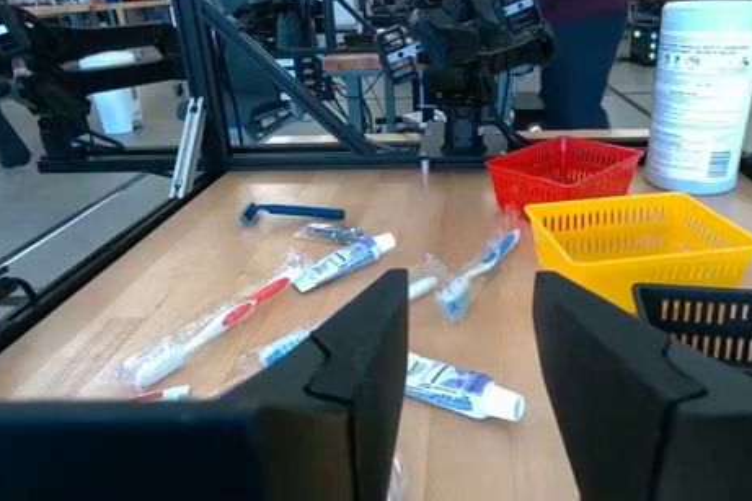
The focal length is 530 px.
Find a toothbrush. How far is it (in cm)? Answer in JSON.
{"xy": [162, 364], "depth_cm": 36.1}
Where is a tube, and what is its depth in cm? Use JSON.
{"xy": [459, 389], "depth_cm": 32.4}
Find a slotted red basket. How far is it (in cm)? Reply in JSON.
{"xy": [565, 168], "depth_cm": 67.0}
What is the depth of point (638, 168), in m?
0.72
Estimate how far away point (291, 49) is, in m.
2.05
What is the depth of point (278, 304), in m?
0.44
